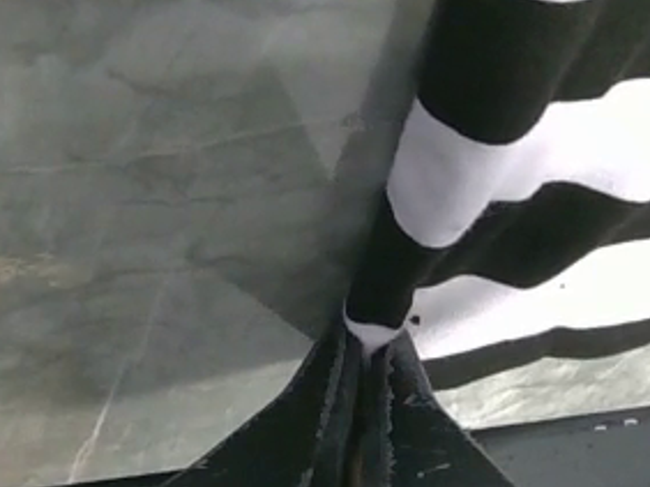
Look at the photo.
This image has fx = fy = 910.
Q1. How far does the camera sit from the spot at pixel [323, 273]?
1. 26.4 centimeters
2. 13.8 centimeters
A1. 2

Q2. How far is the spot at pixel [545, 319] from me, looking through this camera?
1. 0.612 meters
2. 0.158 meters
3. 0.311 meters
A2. 2

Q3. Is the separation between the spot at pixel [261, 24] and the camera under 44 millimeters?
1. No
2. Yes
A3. 1

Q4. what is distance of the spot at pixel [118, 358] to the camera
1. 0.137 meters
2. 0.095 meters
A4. 1

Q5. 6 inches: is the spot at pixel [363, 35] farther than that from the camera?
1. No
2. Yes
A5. 1

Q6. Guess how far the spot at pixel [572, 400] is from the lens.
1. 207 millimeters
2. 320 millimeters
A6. 1

